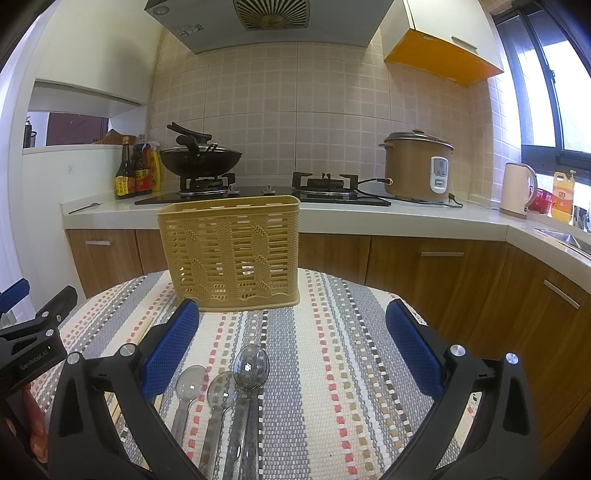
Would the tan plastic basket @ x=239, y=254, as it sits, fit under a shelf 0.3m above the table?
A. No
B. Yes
B.
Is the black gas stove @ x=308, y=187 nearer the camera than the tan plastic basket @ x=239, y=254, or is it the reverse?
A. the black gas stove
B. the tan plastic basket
B.
